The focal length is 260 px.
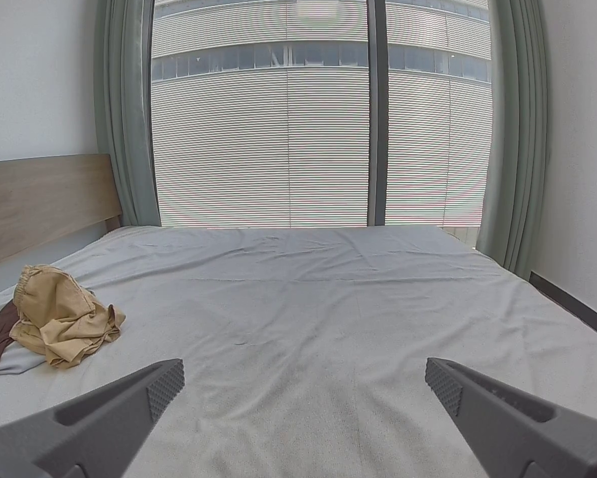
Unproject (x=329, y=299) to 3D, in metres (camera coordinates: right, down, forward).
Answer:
(0.085, 0.167, 0.717)

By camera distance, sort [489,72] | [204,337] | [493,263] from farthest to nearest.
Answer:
[489,72]
[493,263]
[204,337]

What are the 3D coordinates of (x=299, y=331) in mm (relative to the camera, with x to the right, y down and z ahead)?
(2, 212, 583)

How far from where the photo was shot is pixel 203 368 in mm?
470

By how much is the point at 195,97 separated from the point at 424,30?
146.7 cm

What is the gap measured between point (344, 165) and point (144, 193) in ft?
4.070

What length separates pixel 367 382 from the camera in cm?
41.9

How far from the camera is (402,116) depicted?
1.351 metres

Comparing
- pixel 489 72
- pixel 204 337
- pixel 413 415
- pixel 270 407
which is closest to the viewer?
pixel 413 415

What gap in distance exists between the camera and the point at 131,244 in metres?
1.194

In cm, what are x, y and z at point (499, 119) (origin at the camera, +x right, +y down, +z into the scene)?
(117.2, -68.5, 118.9)

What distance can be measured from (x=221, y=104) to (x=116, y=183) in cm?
81.7

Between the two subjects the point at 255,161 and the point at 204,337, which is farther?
the point at 255,161

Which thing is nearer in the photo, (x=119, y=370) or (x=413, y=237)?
(x=119, y=370)

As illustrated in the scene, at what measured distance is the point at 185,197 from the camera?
5.193 ft

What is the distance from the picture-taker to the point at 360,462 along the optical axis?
0.282 m

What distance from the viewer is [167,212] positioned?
5.271 ft

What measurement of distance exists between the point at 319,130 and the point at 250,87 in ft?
1.615

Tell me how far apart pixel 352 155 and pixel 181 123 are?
3.561 ft

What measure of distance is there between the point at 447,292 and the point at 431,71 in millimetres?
1326

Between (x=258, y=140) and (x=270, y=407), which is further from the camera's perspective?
(x=258, y=140)

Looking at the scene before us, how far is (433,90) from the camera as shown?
1298 millimetres

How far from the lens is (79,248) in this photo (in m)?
1.148
